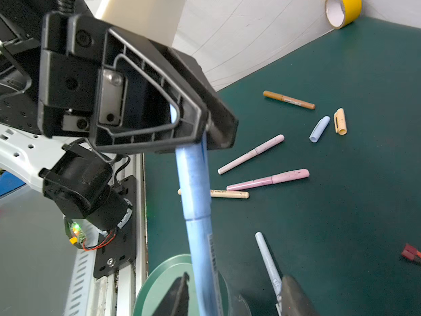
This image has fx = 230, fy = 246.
(1) The blue pen at <202, 255> vs the tan cap at <340, 122>: is the first one nearer the camera? Write 1 for yes and 0 for no.
Solution: 1
(2) How far does the surface at <63, 161> lie from the point of view of this shot?
Solution: 35.9 cm, roughly.
(3) When you look at this picture and think about how far things are from the camera, which would you say is nearer, the surface at <195, 301> or the pale-blue cap at <319, 129>?
Solution: the surface at <195, 301>
